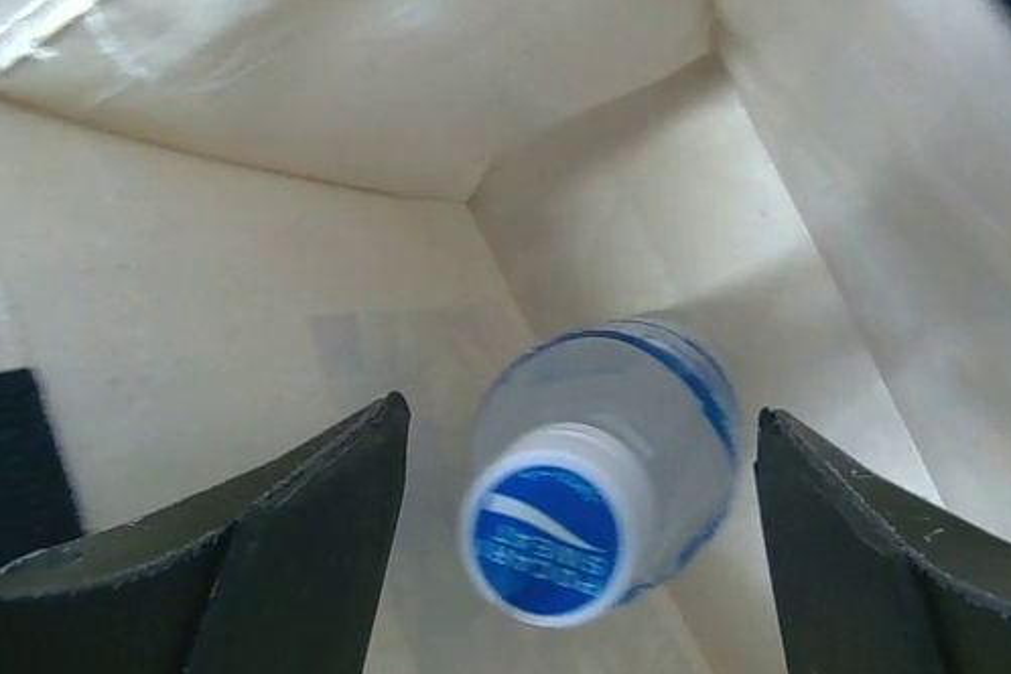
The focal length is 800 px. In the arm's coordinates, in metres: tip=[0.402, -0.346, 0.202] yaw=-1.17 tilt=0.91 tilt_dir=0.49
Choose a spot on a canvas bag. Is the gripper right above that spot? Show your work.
Canvas bag: pixel (940, 242)
Spot straight below the gripper: (580, 422)
Gap right in the picture ≈ 0.076 m
Gap up in the picture ≈ 0.039 m
Picture right, in the arm's axes = (cos(yaw), sin(yaw)) = (cos(-1.17), sin(-1.17)) = (0.390, -0.921)
Picture up, in the arm's axes = (-sin(yaw), cos(yaw)) = (0.921, 0.390)
Move = gap right × picture right + gap up × picture up = 0.076 × (0.390, -0.921) + 0.039 × (0.921, 0.390) = (0.066, -0.055) m
New position = tip + move = (0.402, -0.346) + (0.066, -0.055) = (0.468, -0.401) m
Distance to move = √(0.066² + (-0.055)²) = 0.086 m
Lined up (within 0.02 m)? 0.086 ≥ 0.02, so no
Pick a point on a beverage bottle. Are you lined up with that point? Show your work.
Beverage bottle: pixel (575, 516)
Spot straight below the gripper: (580, 422)
Gap right in the picture ≈ 0.003 m
Gap up in the picture ≈ -0.013 m
Picture right, in the arm's axes = (cos(yaw), sin(yaw)) = (cos(-1.17), sin(-1.17)) = (0.390, -0.921)
Picture up, in the arm's axes = (-sin(yaw), cos(yaw)) = (0.921, 0.390)
Move = gap right × picture right + gap up × picture up = 0.003 × (0.390, -0.921) + (-0.013) × (0.921, 0.390) = (-0.011, -0.008) m
New position = tip + move = (0.402, -0.346) + (-0.011, -0.008) = (0.391, -0.354) m
Distance to move = √((-0.011)² + (-0.008)²) = 0.014 m
Lined up (within 0.02 m)? 0.014 < 0.02, so yes
